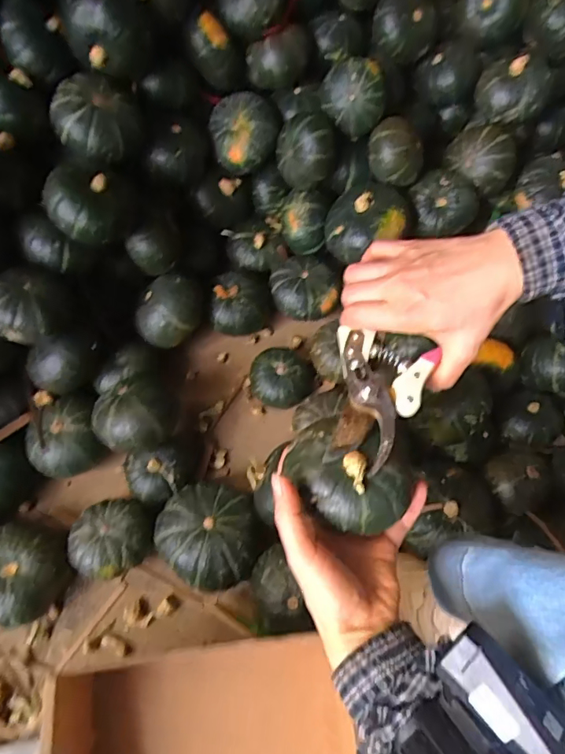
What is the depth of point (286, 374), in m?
0.565
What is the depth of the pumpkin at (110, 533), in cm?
50.9
